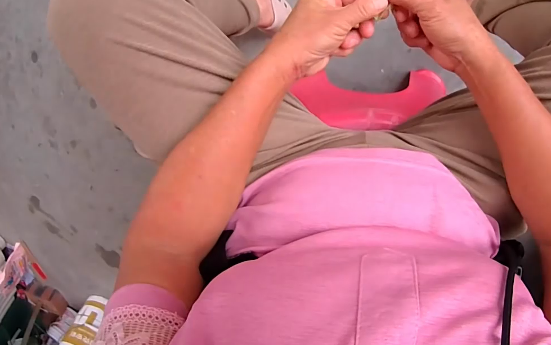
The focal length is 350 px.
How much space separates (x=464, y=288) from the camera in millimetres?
181

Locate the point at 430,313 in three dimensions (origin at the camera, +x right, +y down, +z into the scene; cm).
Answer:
(8.5, 8.3, 17.3)

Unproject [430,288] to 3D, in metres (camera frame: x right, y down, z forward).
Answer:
(0.091, 0.072, 0.186)

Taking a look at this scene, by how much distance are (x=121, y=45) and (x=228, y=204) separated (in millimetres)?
165

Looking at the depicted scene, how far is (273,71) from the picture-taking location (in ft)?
0.91

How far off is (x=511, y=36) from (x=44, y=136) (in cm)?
111.4

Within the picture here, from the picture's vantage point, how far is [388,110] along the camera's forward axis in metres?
0.45

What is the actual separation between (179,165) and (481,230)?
27.5cm

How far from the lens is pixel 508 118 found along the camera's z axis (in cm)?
24.2

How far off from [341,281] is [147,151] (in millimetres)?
222

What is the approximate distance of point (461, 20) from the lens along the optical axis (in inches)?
9.25

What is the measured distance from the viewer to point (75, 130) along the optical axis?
812 mm

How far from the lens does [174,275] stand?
0.27 metres

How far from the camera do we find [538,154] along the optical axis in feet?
0.75

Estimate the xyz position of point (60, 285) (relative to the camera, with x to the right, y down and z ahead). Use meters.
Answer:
(-1.054, 0.544, 1.375)

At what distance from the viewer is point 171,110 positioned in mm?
297

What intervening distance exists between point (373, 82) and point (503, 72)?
402mm
